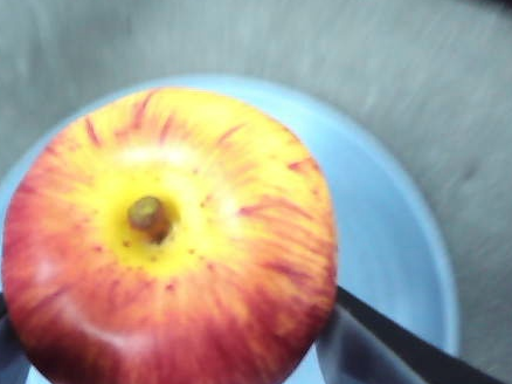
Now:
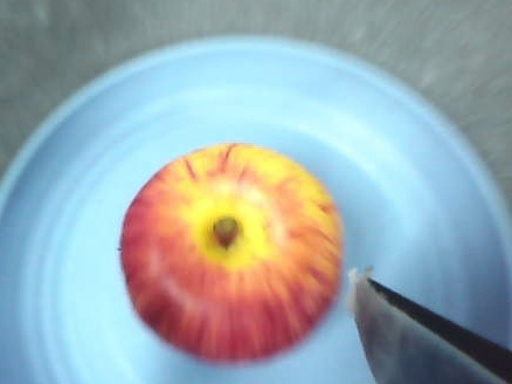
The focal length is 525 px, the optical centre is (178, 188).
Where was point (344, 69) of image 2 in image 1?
[282, 101]
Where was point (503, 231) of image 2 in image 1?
[430, 242]
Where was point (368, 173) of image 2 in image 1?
hidden
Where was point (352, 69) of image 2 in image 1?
[289, 101]
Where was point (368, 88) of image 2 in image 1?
[306, 116]
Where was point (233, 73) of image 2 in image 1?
hidden
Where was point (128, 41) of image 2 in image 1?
[98, 86]
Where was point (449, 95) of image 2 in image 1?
[390, 116]
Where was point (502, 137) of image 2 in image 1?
[440, 153]
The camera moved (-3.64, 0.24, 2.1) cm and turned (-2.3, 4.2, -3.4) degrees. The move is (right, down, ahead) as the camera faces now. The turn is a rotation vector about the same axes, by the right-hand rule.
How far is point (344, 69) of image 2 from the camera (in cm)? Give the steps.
Match in image 1: (282, 101)
Lens distortion: small
Corrected for the turn = (282, 101) rotated by (2.3, -4.2, 3.4) degrees = (249, 86)
Parallax in x = 249 − 344 = -95 px
Pixels from centre = 249 − 178 = 71 px
Depth = (focal length × move right − pixels from centre × move ahead) ÷ parallax = (525 × (-3.64) − 71 × 2.1) ÷ (-95) = (-1911 − 149.1) ÷ (-95) = -2060.1 ÷ (-95) = 21.7 cm
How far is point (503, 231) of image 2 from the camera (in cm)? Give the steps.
Match in image 1: (430, 242)
Lens distortion: small
Corrected for the turn = (430, 242) rotated by (2.3, -4.2, 3.4) degrees = (380, 233)
Parallax in x = 380 − 503 = -123 px
Pixels from centre = 380 − 178 = 202 px
Depth = (focal length × move right − pixels from centre × move ahead) ÷ parallax = (525 × (-3.64) − 202 × 2.1) ÷ (-123) = (-1911 − 424.2) ÷ (-123) = -2335.2 ÷ (-123) = 19.0 cm
